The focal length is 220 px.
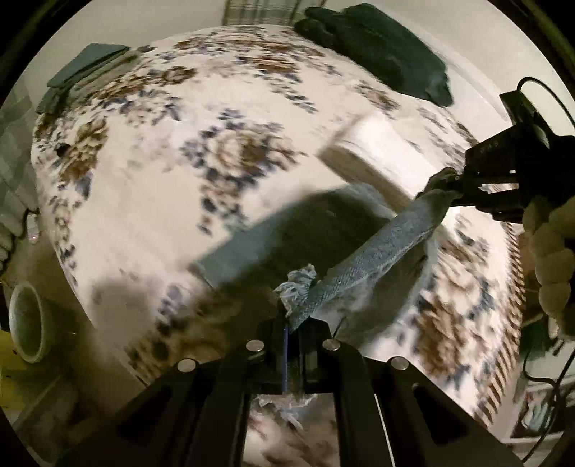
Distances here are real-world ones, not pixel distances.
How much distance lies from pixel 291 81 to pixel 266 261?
521 mm

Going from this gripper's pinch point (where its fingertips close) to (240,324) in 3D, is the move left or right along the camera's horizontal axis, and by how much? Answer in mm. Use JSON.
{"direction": "left", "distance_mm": 55}

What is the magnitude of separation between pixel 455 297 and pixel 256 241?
1.299 ft

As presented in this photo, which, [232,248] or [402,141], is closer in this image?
[232,248]

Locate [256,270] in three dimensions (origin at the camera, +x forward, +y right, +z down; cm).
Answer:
(27.6, -3.9, 3.4)

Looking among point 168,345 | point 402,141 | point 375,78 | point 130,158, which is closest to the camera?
point 168,345

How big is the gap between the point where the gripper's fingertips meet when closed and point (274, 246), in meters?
0.166

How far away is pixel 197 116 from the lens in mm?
357

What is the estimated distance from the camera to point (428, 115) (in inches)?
29.26

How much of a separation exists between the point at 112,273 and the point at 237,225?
0.660 feet

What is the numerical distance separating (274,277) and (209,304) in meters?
0.088

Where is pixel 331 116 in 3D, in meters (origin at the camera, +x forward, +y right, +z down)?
(0.460, 0.106, -0.305)

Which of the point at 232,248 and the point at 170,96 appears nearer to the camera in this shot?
the point at 232,248

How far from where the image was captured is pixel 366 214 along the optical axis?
1.092ft

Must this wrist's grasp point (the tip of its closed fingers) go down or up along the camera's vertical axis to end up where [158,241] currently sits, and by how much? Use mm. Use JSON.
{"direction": "up", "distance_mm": 38}

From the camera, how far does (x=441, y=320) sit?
31.2 centimetres

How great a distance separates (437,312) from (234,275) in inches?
13.76

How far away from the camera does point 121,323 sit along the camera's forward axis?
217mm

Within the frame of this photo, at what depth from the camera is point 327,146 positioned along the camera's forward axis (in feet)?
1.337

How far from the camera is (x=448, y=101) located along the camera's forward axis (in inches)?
36.87

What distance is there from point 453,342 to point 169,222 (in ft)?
1.748

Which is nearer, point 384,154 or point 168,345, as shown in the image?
point 168,345

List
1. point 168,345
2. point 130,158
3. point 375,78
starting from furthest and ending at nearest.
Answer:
point 375,78, point 130,158, point 168,345

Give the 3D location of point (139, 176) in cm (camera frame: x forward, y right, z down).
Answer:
(28.7, -23.9, -10.9)

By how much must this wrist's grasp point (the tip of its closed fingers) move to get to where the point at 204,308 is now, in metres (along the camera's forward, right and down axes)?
(0.116, -0.100, 0.043)

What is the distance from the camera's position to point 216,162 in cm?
32.8

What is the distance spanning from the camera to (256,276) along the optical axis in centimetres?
27.3
